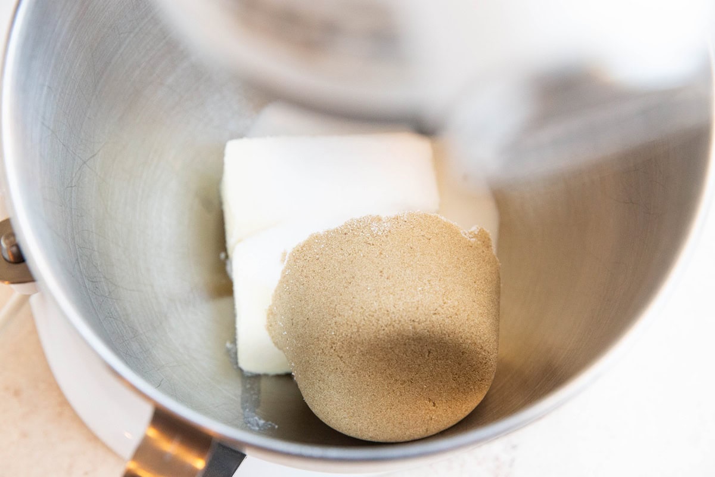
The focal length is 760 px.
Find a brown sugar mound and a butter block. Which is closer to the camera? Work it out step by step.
Brown sugar mound: pixel (390, 324), depth ≈ 24.2 cm
Butter block: pixel (304, 208), depth ≈ 28.3 cm
Depths: 24.2 < 28.3
Closer: brown sugar mound
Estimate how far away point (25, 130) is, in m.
0.218
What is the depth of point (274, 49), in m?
0.309
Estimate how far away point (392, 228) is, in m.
0.259
